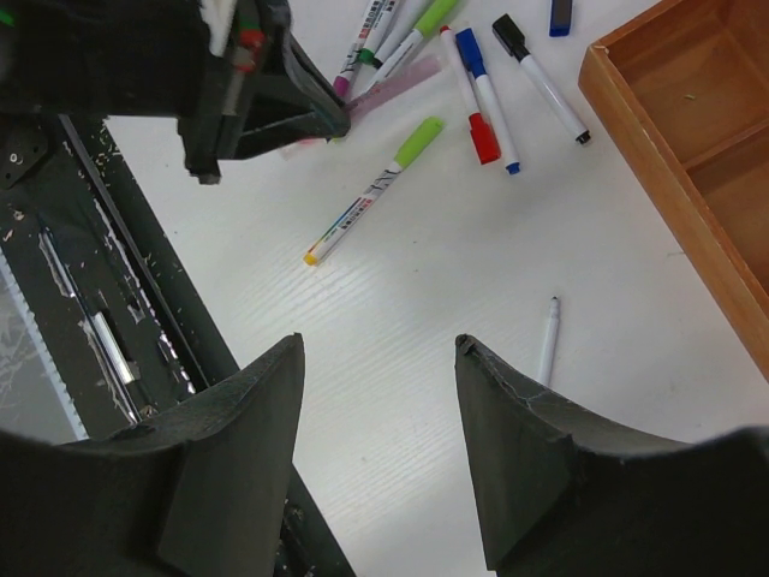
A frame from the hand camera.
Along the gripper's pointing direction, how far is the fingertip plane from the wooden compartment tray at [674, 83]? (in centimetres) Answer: Close to 20.3 centimetres.
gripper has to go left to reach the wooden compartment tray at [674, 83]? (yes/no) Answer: No.
